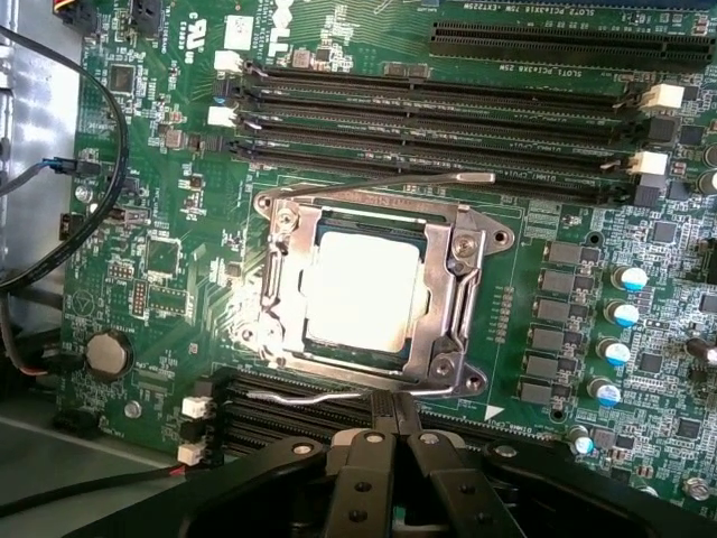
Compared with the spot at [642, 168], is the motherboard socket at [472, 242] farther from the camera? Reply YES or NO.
YES
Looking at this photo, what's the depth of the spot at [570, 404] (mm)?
163
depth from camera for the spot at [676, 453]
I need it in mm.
157
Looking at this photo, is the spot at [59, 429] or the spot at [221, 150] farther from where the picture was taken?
spot at [59, 429]
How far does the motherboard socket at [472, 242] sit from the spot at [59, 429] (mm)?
206
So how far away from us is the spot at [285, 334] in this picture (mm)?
178
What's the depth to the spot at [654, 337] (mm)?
155
